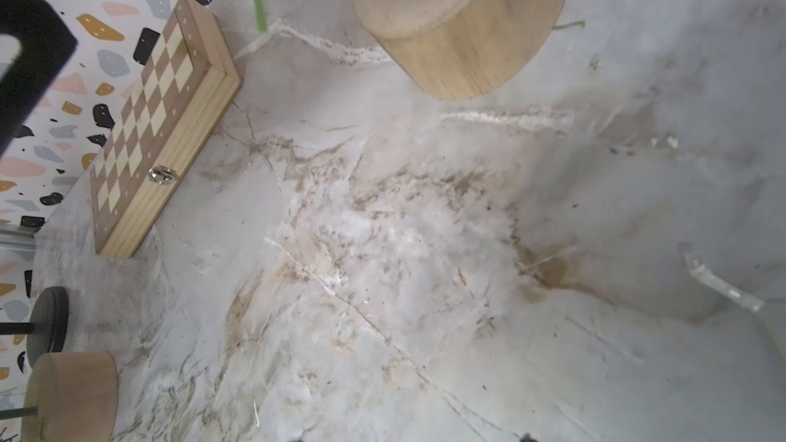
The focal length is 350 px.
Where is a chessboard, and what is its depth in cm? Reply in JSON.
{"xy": [175, 105], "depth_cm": 31.5}
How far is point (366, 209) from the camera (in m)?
0.21
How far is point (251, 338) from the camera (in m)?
0.26
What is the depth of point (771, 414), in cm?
11.0
